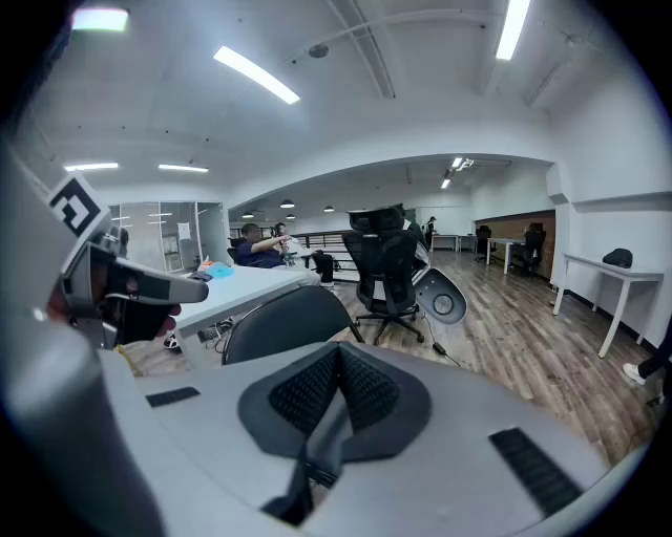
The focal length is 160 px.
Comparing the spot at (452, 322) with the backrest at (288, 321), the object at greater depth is the spot at (452, 322).
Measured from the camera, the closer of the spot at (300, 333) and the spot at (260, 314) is the spot at (260, 314).
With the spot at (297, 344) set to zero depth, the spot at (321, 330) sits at 69 millimetres.
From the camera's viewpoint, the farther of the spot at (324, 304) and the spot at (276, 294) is the spot at (276, 294).
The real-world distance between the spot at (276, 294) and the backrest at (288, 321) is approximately 281 millimetres.
